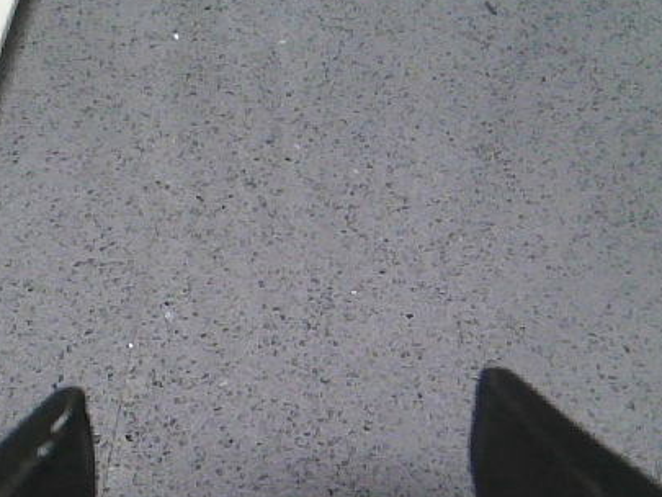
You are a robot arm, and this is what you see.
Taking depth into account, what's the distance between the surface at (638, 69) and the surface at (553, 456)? approximately 41.1 cm
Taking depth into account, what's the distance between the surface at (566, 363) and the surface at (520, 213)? approximately 7.8 cm
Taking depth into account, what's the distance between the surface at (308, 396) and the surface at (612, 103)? approximately 23.4 cm
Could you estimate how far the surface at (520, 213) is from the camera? approximately 39.9 cm
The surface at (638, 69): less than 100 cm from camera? yes
